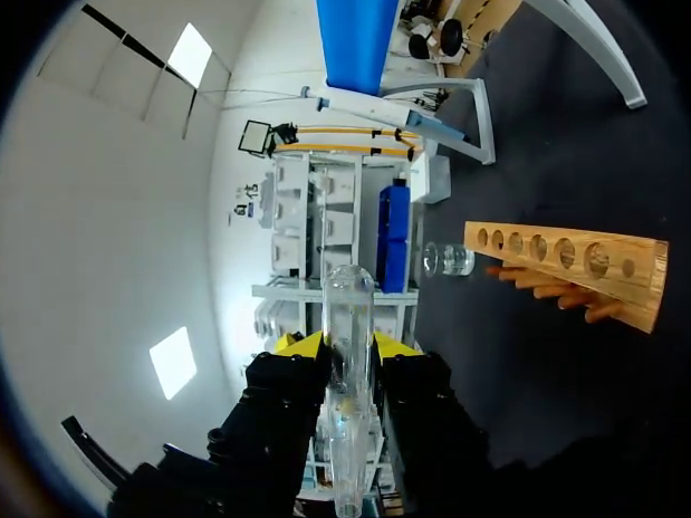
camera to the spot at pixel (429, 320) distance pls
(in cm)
about 62.0cm
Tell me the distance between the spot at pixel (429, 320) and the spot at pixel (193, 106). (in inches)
about 106.4in
